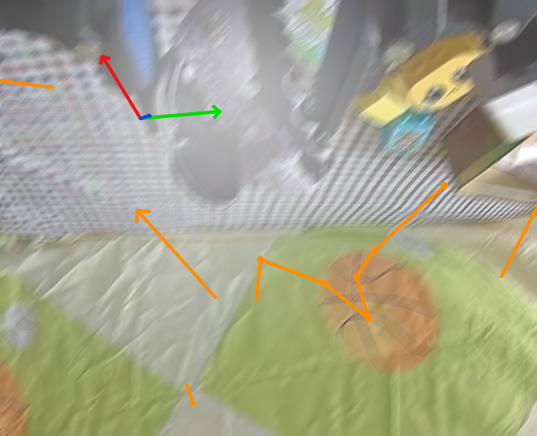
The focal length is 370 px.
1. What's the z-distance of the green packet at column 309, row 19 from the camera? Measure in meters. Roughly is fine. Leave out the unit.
0.17
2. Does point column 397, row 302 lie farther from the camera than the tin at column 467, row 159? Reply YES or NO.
YES.
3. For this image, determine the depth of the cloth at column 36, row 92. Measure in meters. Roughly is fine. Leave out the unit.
0.22
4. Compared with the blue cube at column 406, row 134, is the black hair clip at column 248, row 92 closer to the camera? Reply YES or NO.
YES.
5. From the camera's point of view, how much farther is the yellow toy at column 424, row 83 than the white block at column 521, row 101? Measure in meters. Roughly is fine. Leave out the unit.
0.08
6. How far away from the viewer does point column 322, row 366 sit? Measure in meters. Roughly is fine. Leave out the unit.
0.42
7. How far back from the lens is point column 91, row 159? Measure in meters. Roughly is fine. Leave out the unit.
0.32
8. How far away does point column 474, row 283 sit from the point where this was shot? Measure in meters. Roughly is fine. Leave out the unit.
0.47
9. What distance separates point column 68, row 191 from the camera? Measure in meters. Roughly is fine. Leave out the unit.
0.36
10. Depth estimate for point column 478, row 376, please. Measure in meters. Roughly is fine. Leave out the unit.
0.41
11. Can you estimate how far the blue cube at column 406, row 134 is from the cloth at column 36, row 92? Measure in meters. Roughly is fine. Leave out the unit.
0.28
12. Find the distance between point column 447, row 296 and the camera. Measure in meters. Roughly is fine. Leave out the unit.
0.45
